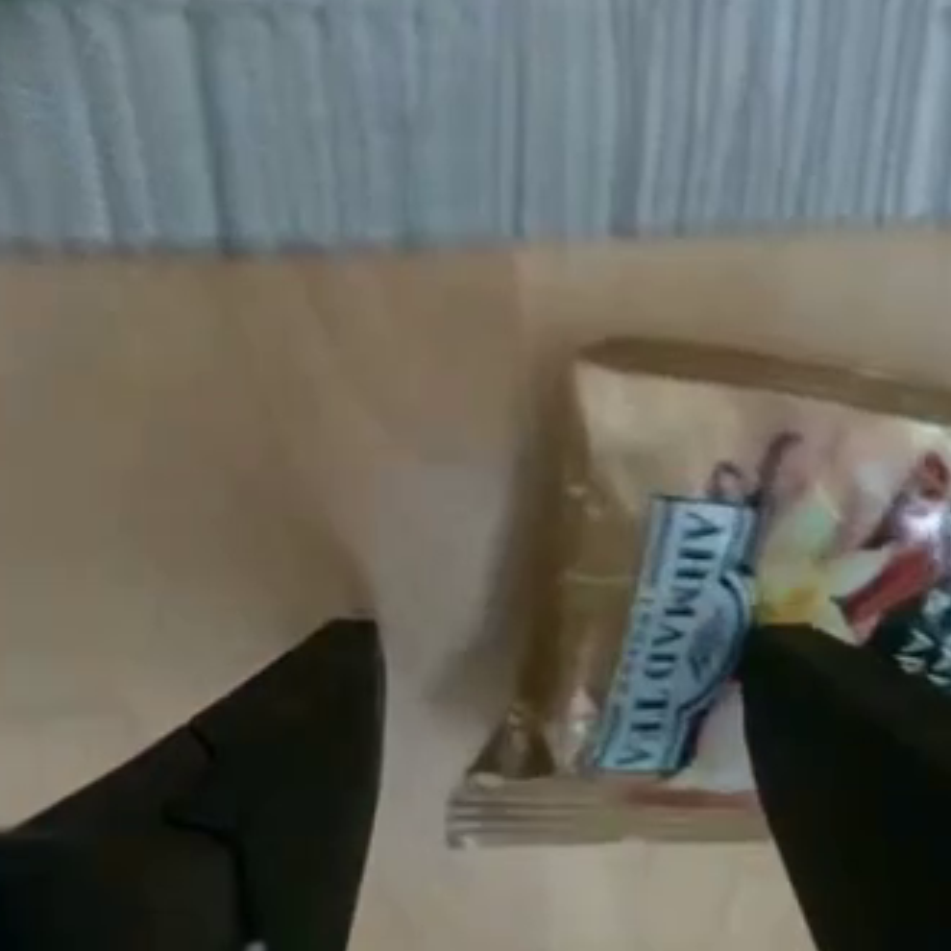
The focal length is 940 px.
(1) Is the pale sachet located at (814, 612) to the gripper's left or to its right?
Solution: right
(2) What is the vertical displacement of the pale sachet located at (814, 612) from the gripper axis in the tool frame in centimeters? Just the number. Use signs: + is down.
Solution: -1.0
